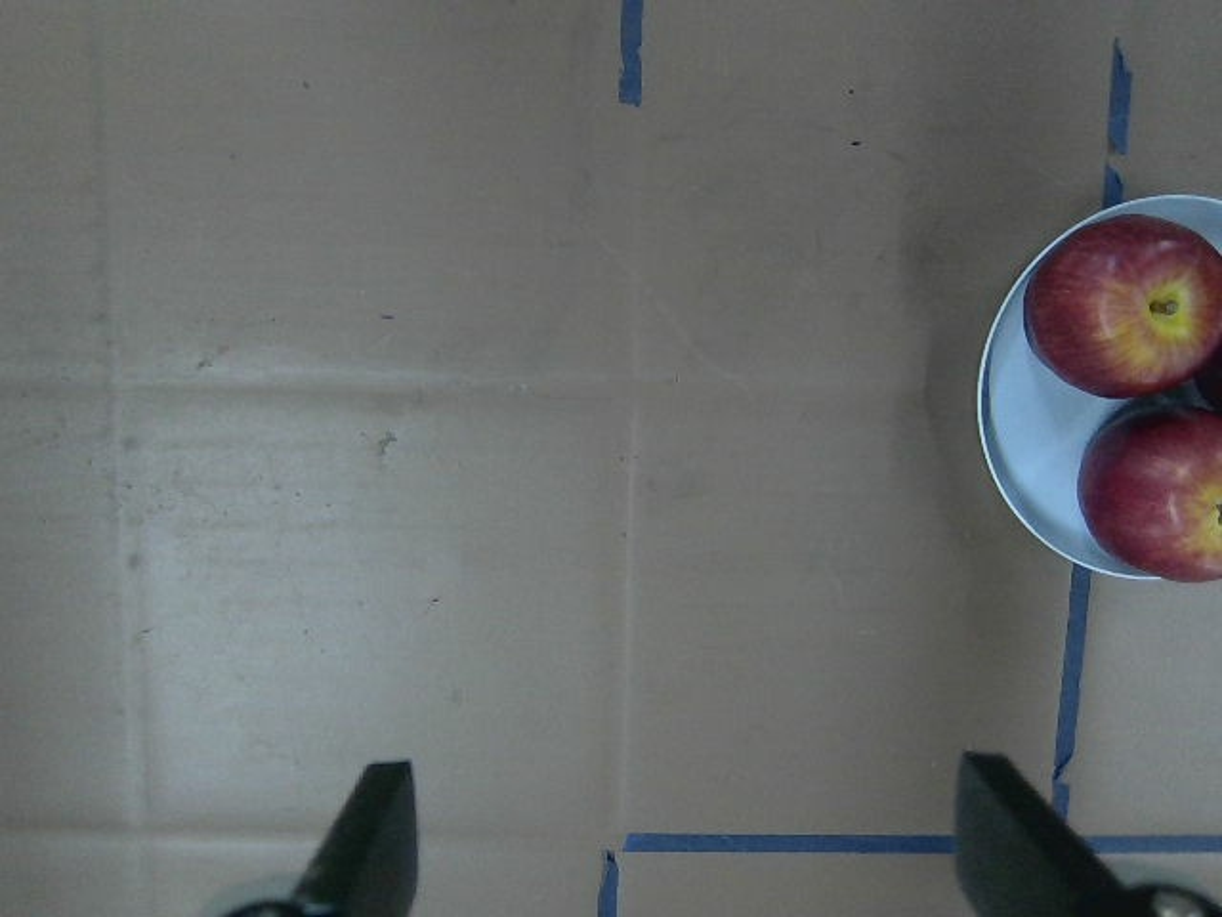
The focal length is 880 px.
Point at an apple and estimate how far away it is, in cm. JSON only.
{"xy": [1121, 304], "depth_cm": 36.5}
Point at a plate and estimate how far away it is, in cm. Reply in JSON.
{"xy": [1037, 421], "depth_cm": 43.3}
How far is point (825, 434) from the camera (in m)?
0.437
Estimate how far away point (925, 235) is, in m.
0.427
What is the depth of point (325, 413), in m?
0.430
